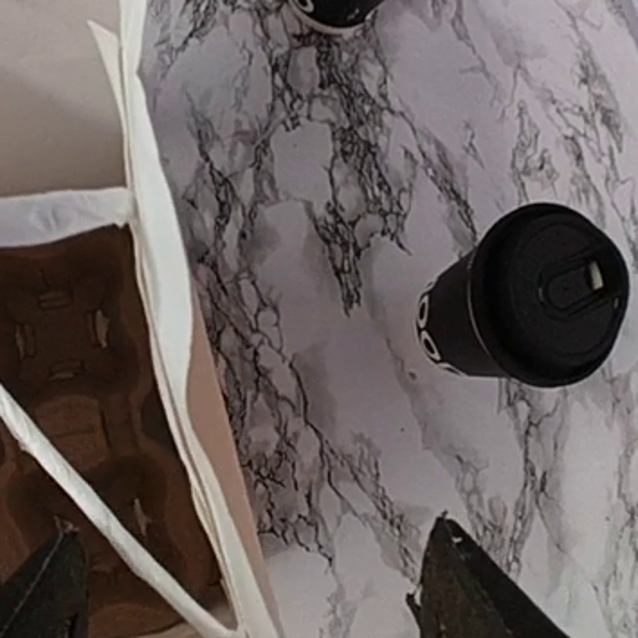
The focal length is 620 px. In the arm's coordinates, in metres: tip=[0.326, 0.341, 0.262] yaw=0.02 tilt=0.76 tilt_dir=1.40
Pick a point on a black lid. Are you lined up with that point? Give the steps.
Black lid: at (548, 274)
Going straight down, the gripper lands at: (172, 467)
Error right in the image ≈ 0.162 m
Error up in the image ≈ 0.085 m
Image right, in the arm's axes = (cos(yaw), sin(yaw)) = (cos(0.02), sin(0.02)) = (1.000, 0.020)
Image up, in the arm's axes = (-sin(yaw), cos(yaw)) = (-0.020, 1.000)
Move = error right × image right + error up × image up = 0.162 × (1.000, 0.020) + 0.085 × (-0.020, 1.000) = (0.160, 0.088) m
Target = tip + move = (0.326, 0.341) + (0.160, 0.088) = (0.486, 0.429) m
Distance to move = √(0.160² + 0.088²) = 0.183 m
Lined up (within 0.02 m)? 0.183 ≥ 0.02, so no
